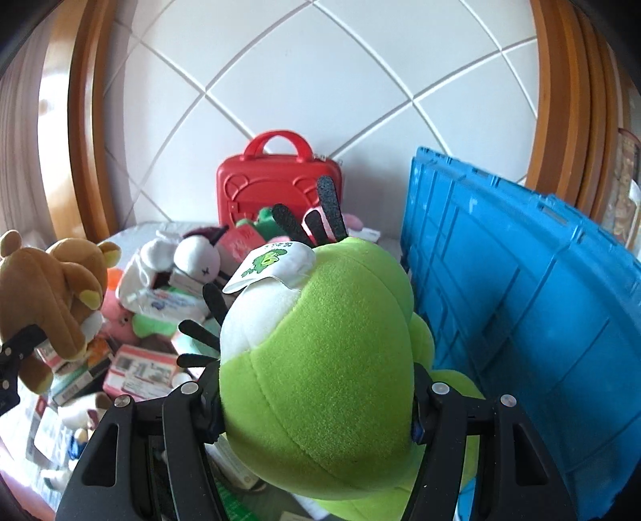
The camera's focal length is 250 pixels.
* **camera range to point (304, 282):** 3.6 inches
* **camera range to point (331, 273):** 3.7 inches
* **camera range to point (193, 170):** 26.5 inches
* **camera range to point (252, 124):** 23.3 inches
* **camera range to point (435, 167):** 11.9 inches
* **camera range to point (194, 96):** 21.0 inches
